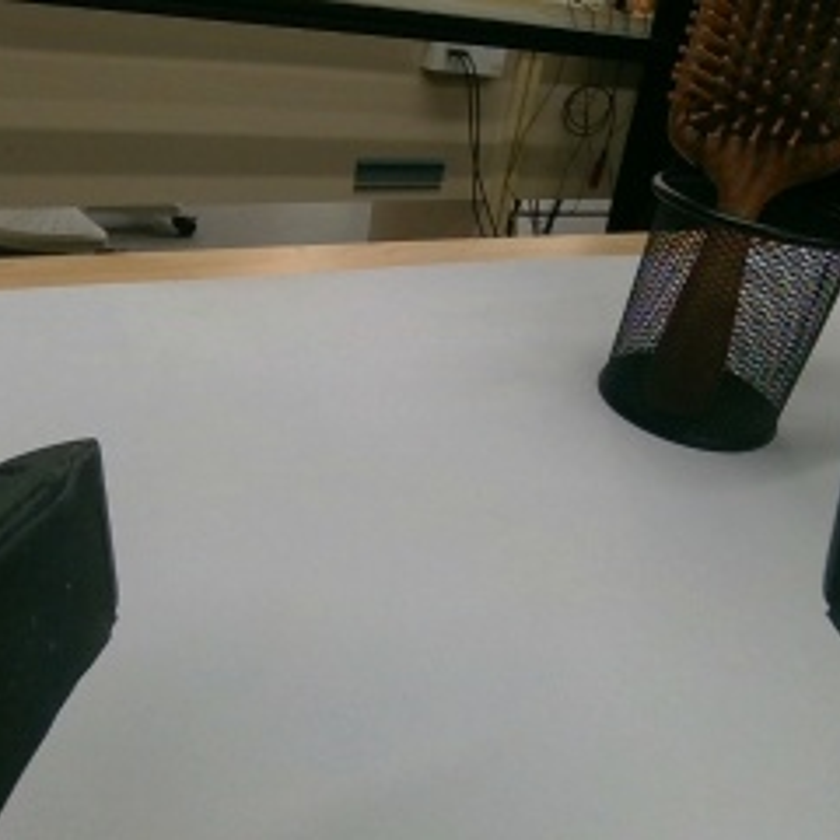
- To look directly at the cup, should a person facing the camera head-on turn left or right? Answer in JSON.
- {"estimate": "left"}
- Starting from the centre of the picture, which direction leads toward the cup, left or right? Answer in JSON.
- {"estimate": "right"}
